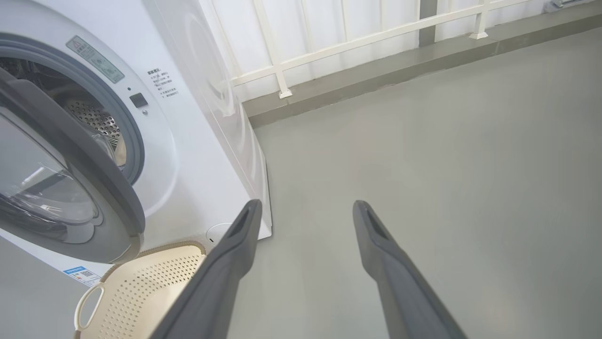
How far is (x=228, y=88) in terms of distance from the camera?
0.644m

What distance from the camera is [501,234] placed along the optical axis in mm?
471

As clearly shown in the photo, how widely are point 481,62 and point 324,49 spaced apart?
744mm

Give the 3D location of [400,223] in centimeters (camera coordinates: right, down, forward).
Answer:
(25.2, 13.4, 55.6)

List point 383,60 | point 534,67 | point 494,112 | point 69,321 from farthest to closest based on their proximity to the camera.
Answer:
point 383,60 > point 534,67 > point 494,112 > point 69,321

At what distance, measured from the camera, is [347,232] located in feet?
1.897

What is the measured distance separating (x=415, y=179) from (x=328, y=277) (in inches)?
14.52

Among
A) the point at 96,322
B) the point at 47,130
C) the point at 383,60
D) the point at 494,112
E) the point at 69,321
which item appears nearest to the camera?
the point at 47,130

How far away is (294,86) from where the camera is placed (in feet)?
4.095

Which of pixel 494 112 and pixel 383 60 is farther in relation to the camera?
pixel 383 60

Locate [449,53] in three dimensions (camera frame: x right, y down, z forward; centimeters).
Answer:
(73.2, -55.6, 106.8)

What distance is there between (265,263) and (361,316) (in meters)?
0.257

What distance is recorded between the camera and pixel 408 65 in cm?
108.3

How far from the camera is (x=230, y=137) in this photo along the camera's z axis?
522 mm

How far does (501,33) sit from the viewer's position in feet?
3.608

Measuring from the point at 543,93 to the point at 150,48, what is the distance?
1.178m

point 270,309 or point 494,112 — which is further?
point 494,112

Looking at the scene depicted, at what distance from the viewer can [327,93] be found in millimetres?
1110

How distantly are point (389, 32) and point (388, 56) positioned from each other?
16.2 centimetres

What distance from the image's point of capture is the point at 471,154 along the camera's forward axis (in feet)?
2.153

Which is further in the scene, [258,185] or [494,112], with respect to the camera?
[494,112]

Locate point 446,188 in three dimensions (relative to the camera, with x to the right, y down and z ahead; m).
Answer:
(0.394, 0.050, 0.598)
